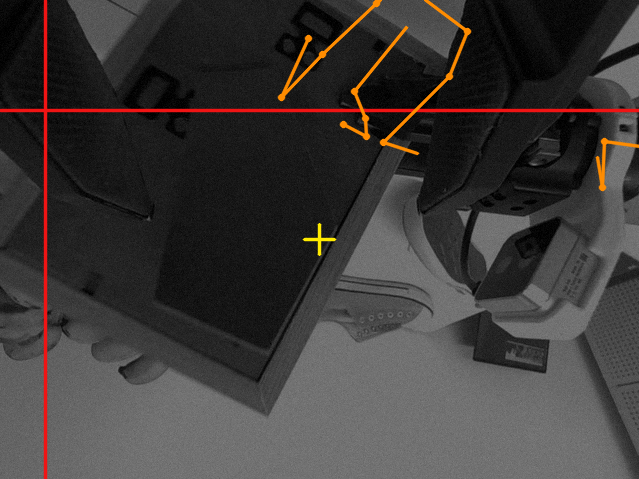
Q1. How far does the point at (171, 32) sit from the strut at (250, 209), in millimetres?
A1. 90 millimeters

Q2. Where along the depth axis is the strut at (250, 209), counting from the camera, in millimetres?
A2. Maybe 158 millimeters.

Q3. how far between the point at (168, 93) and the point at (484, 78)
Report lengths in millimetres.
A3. Looks like 144 millimeters.

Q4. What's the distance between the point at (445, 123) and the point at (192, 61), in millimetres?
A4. The distance is about 135 millimeters.

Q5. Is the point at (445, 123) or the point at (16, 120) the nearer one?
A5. Should be the point at (16, 120).

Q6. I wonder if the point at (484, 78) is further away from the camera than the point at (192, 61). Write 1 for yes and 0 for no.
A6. 0

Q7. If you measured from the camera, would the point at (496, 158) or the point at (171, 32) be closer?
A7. Should be the point at (496, 158).

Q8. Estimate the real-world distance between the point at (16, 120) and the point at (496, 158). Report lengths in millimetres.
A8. Around 78 millimeters, point to point.

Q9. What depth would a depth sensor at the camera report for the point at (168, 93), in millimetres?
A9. Looks like 168 millimeters.

